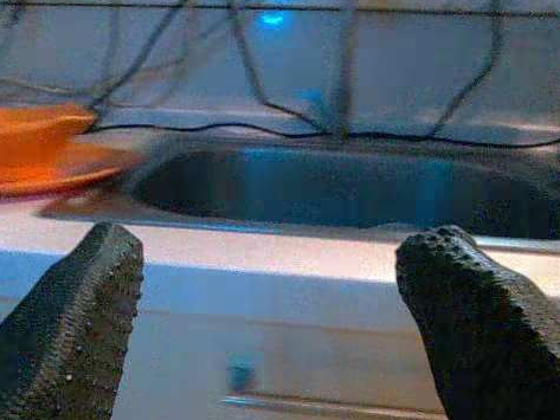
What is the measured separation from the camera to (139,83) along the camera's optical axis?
2.586 feet

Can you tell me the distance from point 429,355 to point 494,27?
74.9 centimetres

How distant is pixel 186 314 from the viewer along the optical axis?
0.307 m

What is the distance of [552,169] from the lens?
62.9cm

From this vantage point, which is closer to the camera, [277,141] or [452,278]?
[452,278]

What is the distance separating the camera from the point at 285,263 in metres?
0.307

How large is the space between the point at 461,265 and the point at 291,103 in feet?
2.361

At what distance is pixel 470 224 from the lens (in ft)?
2.202

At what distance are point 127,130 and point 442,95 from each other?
1.662ft

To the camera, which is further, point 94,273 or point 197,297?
point 197,297

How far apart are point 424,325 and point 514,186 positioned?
58.7 cm

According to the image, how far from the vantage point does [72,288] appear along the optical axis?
0.072 meters

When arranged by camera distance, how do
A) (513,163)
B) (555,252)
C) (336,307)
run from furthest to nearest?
(513,163), (555,252), (336,307)

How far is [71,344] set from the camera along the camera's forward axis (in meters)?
0.063

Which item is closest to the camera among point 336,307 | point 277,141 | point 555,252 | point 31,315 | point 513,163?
point 31,315

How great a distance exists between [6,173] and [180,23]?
0.419 metres

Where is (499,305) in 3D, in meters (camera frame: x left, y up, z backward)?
(-0.033, -0.014, -0.073)

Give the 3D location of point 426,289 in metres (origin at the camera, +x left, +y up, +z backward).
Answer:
(-0.028, -0.015, -0.095)

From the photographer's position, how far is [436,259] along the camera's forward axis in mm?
92

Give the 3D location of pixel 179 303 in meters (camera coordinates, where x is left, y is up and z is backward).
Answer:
(0.066, -0.060, -0.303)

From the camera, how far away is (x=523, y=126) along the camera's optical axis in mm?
773

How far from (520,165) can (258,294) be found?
0.505m
